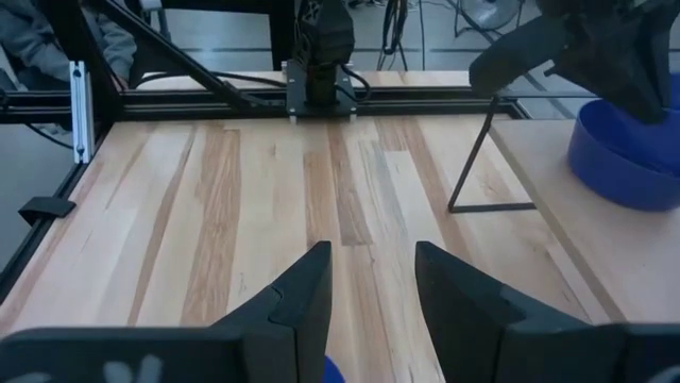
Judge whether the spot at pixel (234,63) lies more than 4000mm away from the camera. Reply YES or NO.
NO
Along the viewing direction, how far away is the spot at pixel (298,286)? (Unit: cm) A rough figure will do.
approximately 7cm
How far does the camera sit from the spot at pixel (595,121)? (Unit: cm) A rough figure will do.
approximately 32cm
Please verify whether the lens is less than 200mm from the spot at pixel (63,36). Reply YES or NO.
NO
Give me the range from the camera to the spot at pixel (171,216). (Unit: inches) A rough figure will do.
approximately 17in
